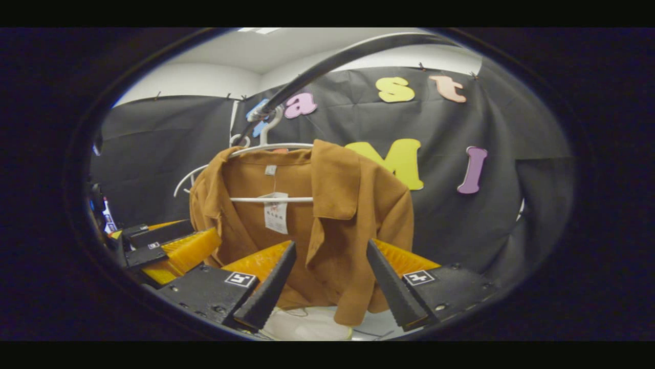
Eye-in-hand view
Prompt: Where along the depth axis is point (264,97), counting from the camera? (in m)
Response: 0.767 m.

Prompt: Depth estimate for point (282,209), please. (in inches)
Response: 9.0 in.

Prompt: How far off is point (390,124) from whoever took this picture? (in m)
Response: 0.590 m.

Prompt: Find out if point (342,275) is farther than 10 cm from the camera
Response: Yes.

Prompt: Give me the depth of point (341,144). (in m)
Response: 0.720 m.

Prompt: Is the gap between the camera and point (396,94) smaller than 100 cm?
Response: Yes.

